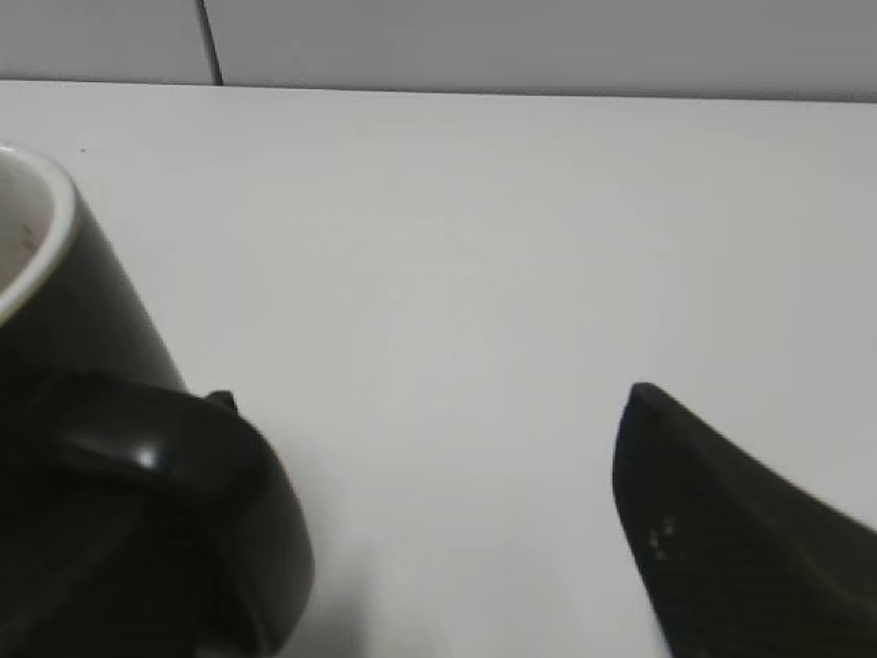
<question>How big is the sideways gap from the hand to the mug at (154, 531), and which way? (Unit: centimeters) No need to be exact.</question>
<answer>Left by 4 cm</answer>
<question>At what distance from the camera does the mug at (154, 531) appear? (Unit: centimeters) No need to be exact.</question>
<answer>8 cm</answer>
